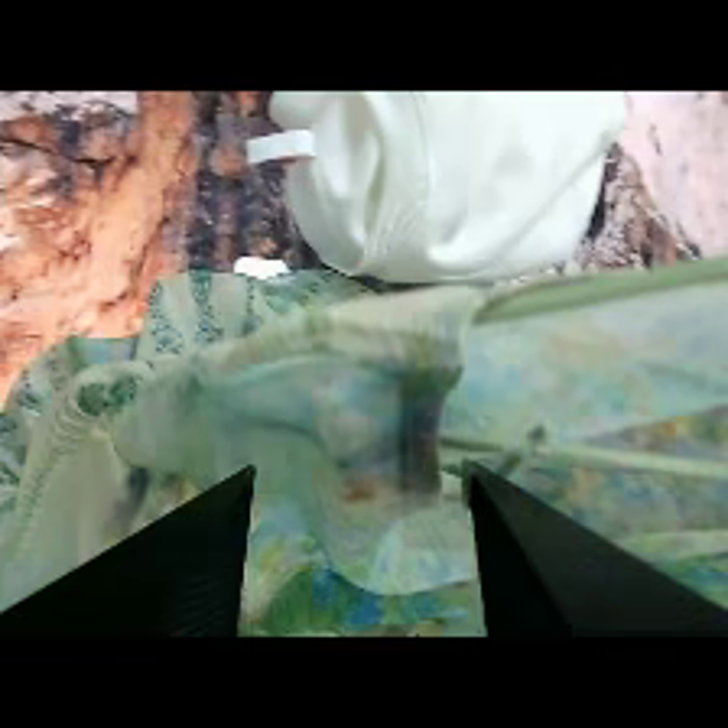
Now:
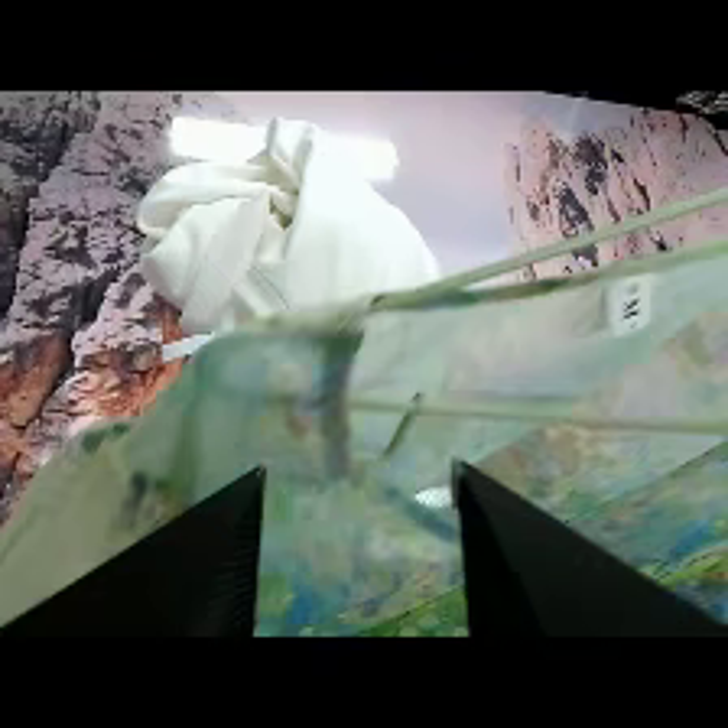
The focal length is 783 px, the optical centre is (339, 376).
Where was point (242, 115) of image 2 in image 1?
out of view
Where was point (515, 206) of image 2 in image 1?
out of view
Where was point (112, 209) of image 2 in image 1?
out of view
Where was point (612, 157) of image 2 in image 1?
out of view
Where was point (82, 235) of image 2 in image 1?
out of view
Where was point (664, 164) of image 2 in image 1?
out of view
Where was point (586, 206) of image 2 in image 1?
out of view
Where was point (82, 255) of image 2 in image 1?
out of view
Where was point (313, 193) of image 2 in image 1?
out of view
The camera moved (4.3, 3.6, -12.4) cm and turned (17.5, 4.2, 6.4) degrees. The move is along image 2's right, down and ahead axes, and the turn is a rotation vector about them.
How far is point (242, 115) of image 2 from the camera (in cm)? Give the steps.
In image 1: out of view, so can't triangulate
Depth ≈ 81.0 cm
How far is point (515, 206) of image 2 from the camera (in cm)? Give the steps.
In image 1: out of view, so can't triangulate
Depth ≈ 85.1 cm
